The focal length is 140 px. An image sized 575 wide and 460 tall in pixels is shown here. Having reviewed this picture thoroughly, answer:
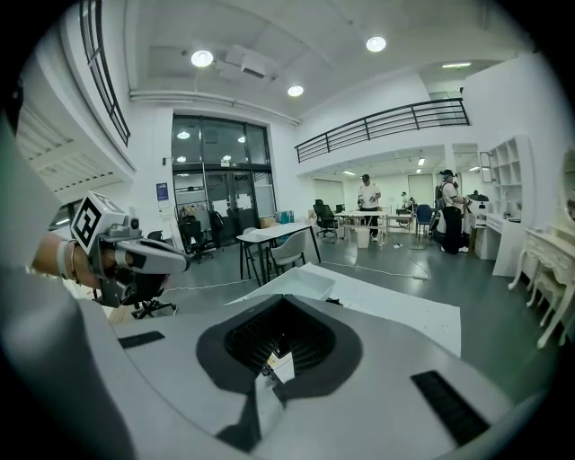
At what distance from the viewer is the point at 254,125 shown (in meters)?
4.448

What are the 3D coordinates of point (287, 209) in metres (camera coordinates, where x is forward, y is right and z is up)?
(4.961, 0.025, 0.660)

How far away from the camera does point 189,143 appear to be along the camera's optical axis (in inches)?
125.31

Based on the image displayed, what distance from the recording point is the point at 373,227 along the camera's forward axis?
8.838 feet

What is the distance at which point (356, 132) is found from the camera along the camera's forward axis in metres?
3.507

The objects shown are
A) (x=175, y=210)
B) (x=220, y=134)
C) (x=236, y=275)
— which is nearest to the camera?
(x=236, y=275)

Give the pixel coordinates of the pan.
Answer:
[305, 281]

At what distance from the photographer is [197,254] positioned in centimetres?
325.2

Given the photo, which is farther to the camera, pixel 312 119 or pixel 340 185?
pixel 340 185

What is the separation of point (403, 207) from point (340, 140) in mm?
3062

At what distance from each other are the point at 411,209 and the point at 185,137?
7.248 metres

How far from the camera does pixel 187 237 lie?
281.6 cm

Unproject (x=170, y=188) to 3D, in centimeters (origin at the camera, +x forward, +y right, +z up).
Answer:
(288.0, -308.8, 105.0)

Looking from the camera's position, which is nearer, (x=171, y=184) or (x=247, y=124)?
(x=171, y=184)

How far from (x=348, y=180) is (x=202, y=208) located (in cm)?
570.0

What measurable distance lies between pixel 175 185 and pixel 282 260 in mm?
3786

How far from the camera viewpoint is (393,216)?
3.200m

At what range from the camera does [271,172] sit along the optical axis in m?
4.949
